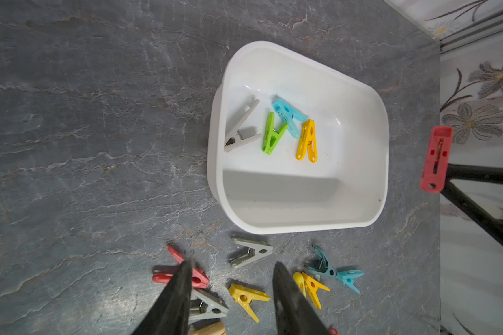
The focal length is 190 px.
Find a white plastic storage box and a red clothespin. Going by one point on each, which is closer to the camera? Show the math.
White plastic storage box: at (276, 193), depth ≈ 25.1 cm
Red clothespin: at (200, 280), depth ≈ 19.9 cm
Comparison: 19.9 < 25.1
Answer: red clothespin
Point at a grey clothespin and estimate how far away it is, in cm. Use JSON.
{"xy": [259, 250], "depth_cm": 22.9}
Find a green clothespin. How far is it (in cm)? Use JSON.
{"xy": [273, 136], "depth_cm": 24.2}
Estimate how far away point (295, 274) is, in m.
0.262
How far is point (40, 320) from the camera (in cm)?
15.2
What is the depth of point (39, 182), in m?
0.153
